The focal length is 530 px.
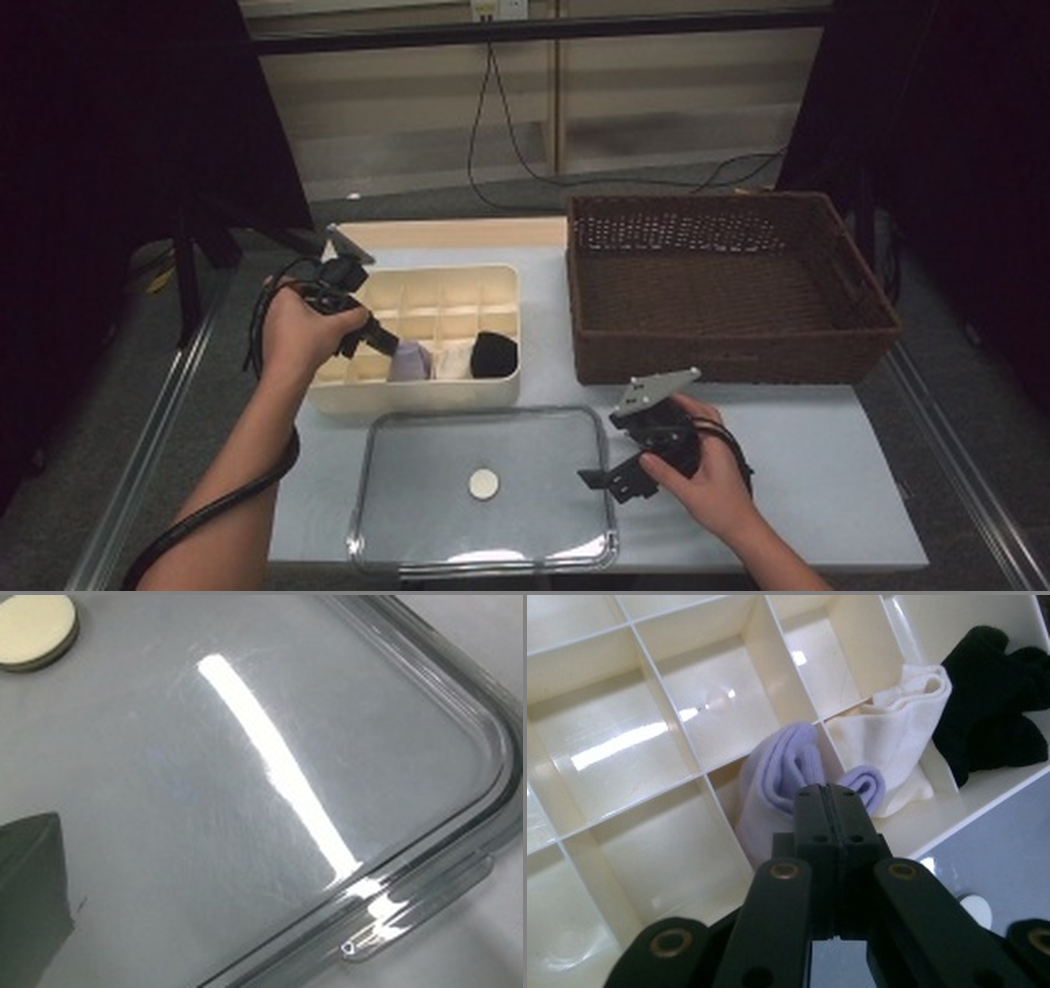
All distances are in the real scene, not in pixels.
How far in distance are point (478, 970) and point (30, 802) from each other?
0.409 ft

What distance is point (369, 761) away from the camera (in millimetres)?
142

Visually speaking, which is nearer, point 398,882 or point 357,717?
point 398,882

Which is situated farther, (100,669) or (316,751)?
(100,669)

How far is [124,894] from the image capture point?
13.3 centimetres

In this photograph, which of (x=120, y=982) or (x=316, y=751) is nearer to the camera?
(x=120, y=982)

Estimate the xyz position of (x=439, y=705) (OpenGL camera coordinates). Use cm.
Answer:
(5.0, 2.4, -14.8)

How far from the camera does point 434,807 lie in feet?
0.44

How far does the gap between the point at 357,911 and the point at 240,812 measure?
0.130 feet

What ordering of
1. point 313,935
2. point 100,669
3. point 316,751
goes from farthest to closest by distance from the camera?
point 100,669 → point 316,751 → point 313,935

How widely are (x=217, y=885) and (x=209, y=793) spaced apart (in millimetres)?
27

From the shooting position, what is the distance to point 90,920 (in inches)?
5.14

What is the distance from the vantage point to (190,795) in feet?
0.47

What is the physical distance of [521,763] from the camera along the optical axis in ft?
0.44

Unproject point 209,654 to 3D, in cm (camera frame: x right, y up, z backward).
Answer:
(-1.7, 4.4, -16.9)

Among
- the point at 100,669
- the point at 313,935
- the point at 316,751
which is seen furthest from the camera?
the point at 100,669

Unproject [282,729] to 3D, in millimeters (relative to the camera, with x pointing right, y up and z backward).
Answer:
(6, 18, -151)

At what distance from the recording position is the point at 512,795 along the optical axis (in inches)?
5.18

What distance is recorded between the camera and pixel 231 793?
0.14m

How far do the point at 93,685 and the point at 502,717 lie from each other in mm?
123

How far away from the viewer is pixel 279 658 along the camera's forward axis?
0.17 metres

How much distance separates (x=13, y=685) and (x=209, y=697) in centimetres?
6.9

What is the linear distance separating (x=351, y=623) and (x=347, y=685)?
0.03 meters
